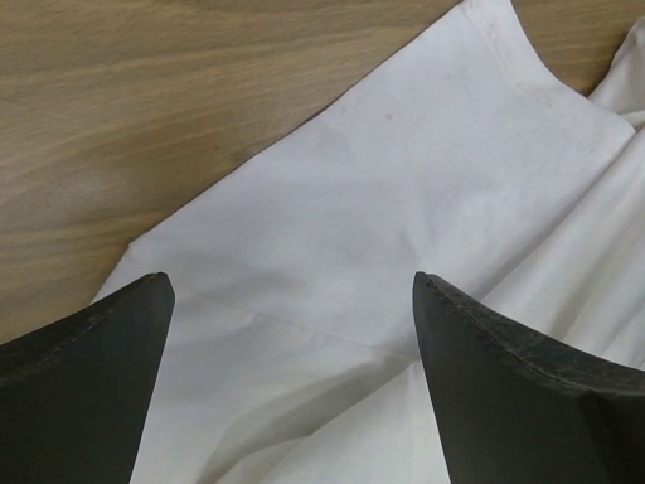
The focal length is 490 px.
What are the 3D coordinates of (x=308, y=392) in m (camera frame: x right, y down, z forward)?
(-0.006, 0.066, 0.218)

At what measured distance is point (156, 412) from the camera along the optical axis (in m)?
0.198

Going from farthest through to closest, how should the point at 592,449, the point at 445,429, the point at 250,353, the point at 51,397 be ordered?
1. the point at 250,353
2. the point at 445,429
3. the point at 51,397
4. the point at 592,449

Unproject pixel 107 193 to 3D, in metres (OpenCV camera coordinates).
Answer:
(-0.082, -0.019, 0.186)

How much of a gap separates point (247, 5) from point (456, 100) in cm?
10.1

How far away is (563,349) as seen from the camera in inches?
3.51

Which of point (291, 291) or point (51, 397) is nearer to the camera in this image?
point (51, 397)

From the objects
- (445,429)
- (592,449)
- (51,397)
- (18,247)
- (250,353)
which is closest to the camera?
(592,449)

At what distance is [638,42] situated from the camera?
0.239 metres

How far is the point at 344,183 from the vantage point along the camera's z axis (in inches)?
8.36

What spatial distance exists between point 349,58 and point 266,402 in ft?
0.496

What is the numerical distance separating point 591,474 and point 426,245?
166 mm

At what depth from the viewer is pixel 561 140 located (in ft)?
0.737

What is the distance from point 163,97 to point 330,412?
0.500 feet

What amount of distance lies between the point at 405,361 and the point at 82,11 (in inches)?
7.69

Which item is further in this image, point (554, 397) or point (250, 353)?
point (250, 353)

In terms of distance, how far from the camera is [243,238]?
202 millimetres

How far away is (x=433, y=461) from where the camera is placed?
0.216 metres

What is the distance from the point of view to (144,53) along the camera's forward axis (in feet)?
0.602

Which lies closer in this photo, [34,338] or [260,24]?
[34,338]

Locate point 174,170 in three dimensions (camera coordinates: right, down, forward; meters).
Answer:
(-0.059, -0.028, 0.193)

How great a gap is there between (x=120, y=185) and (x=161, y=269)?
0.036m

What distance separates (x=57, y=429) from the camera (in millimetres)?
83
